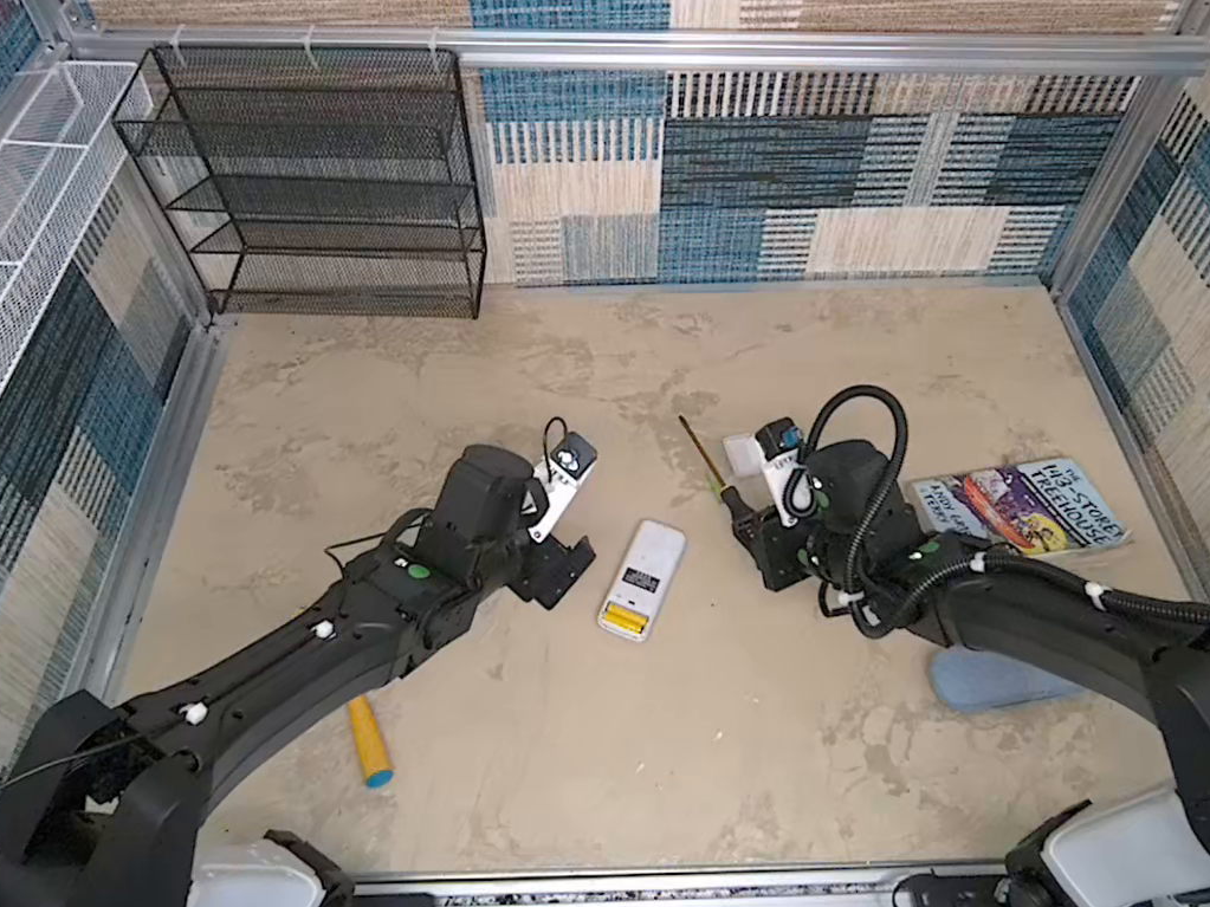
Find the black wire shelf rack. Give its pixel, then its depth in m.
(293, 181), 1.130 m
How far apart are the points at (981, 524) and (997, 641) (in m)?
0.387
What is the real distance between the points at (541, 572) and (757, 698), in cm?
27.0
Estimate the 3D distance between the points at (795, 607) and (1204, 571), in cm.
47.4
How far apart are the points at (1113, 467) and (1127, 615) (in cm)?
61.2
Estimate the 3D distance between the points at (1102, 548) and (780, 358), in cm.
42.7
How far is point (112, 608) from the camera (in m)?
1.005
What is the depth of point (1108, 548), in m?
0.945
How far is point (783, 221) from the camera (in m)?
1.205
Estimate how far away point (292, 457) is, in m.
1.076
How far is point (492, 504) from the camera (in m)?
0.663
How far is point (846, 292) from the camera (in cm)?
123.5
